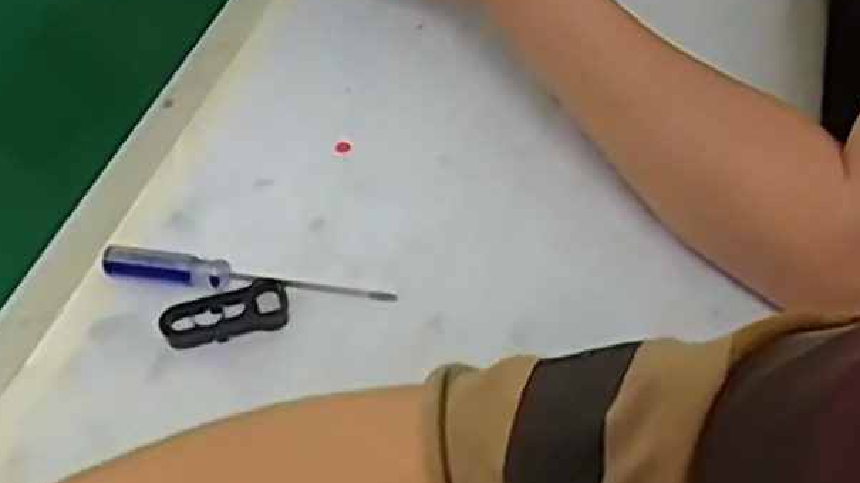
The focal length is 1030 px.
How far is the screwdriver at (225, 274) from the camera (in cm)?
44.2
